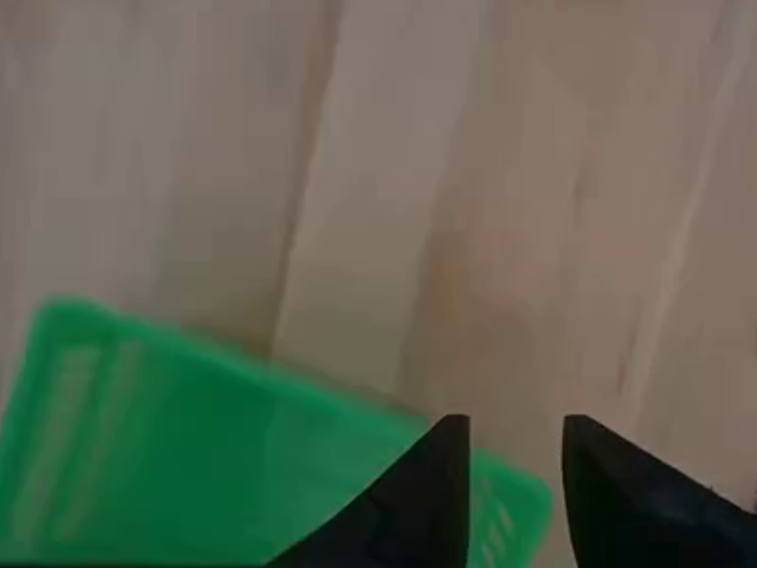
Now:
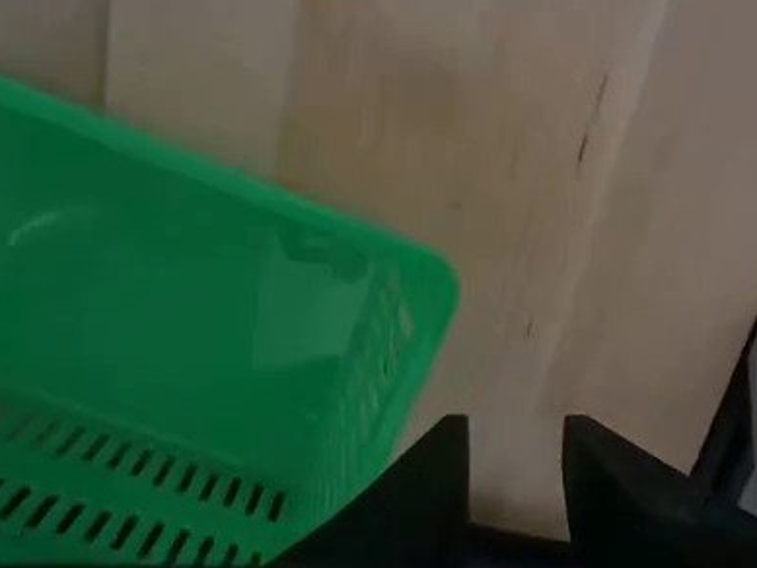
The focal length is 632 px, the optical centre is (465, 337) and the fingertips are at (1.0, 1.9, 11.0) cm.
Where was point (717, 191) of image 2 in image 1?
[720, 404]
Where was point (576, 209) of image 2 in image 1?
[618, 417]
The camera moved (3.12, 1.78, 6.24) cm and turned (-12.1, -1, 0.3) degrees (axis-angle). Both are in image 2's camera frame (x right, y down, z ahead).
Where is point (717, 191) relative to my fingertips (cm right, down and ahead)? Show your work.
Same point in image 1: (720, 404)
Lens distortion: small
With the camera's turn undone = (720, 404) rotated by (12.1, 1, -0.3) degrees = (733, 269)
Shift in y = 269 - 191 = 78 px
Pixels from centre = 269 - 337 = -68 px
Depth = (focal length * move down - pixels from centre * move ahead) / shift = (632 * 1.78 - (-68) * 6.24) / 78 = (1124.96 - (-424.32)) / 78 = 1549.28 / 78 = 19.9 cm
Right of the camera = (x - centre x) * depth / focal length = (717 - 465) * 19.9 / 632 = 7.9 cm
Down from the camera = (y - centre y) * depth / focal length = (191 - 337) * 19.9 / 632 = -4.6 cm
From the fingertips = (right, down, depth) - fingertips = (7.9, -4.6, 19.9) - (1.0, 1.9, 11.0) = (6.9, -6.5, 8.9) cm
Is that point where the fingertips would close? no
